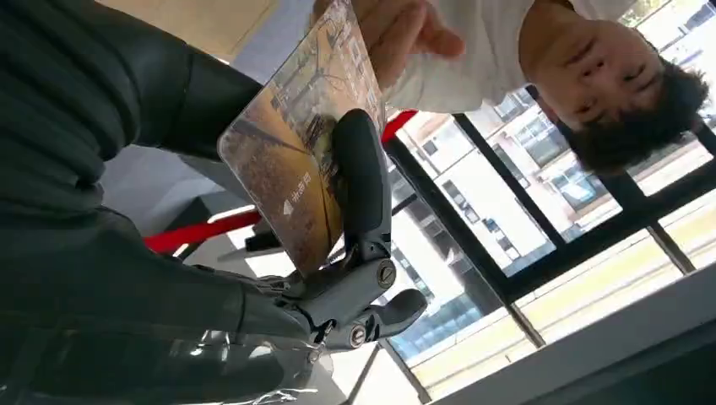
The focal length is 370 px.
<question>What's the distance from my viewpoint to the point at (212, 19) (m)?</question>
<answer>It's 0.537 m away.</answer>
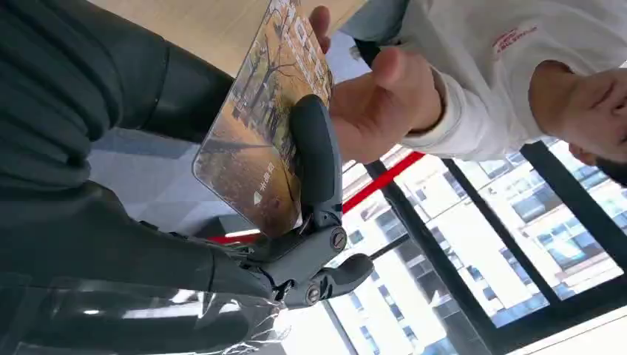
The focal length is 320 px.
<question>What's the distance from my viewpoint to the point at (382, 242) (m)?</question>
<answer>It's 3.745 m away.</answer>
